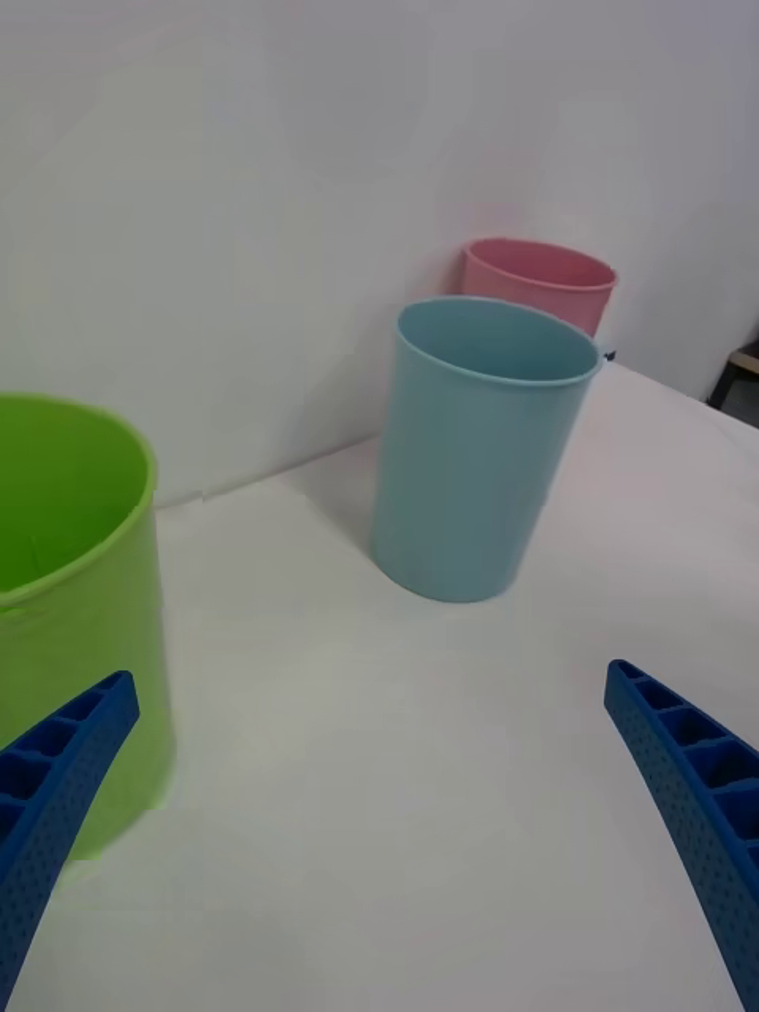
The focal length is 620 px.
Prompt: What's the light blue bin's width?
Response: about 14.5 cm

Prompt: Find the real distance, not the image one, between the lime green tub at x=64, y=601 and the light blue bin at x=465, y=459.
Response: about 30.0 cm

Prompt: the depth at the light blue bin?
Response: about 46.5 cm

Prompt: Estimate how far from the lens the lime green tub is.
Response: about 24.4 cm

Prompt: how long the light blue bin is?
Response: about 26.8 cm

